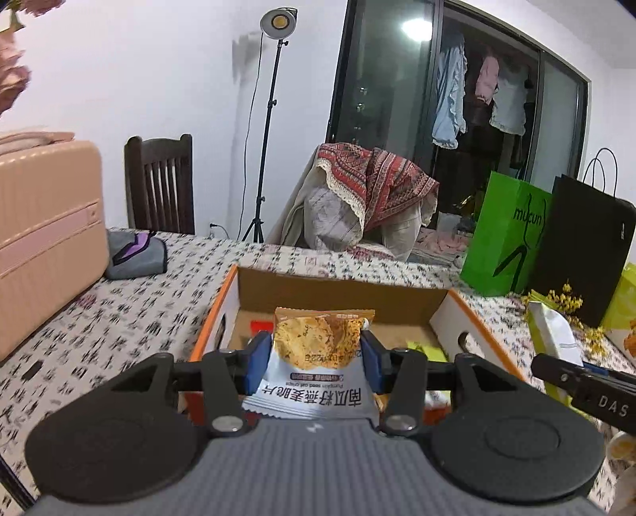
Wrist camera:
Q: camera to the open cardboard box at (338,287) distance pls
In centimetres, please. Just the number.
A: 41.6
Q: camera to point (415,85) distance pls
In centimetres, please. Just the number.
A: 171.6
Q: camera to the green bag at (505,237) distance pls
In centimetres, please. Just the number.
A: 53.1
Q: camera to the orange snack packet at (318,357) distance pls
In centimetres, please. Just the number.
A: 13.9
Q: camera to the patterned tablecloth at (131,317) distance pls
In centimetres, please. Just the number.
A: 35.3
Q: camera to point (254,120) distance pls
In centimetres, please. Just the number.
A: 154.1
